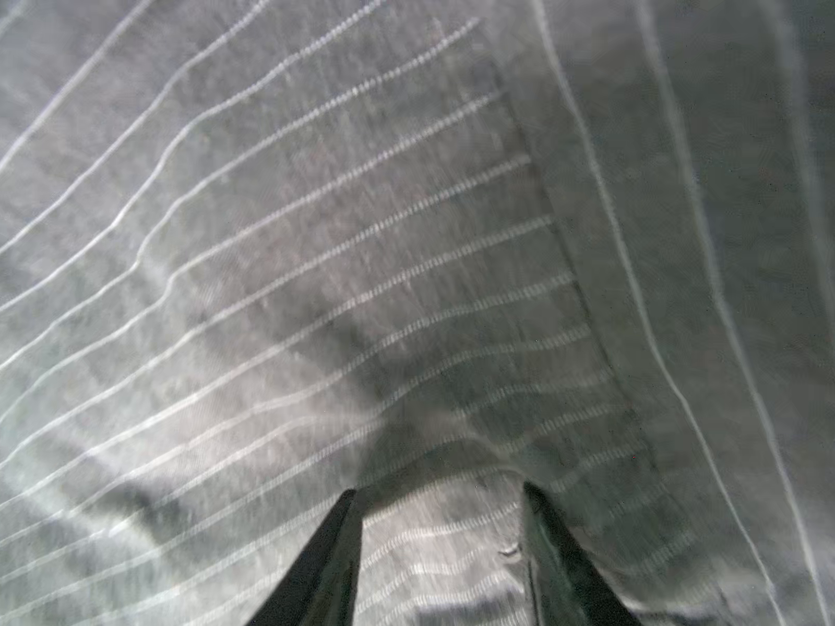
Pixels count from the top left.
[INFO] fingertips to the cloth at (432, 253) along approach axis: 1.7 centimeters
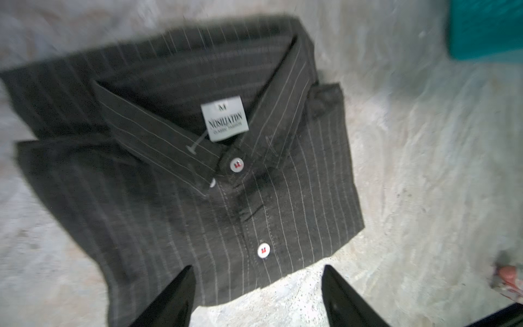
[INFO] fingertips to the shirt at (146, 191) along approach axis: 6.8 centimeters
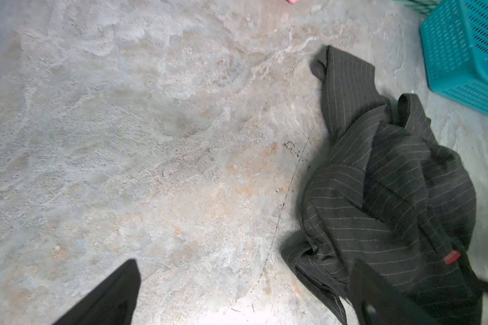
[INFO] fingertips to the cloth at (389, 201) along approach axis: 14.6 centimeters
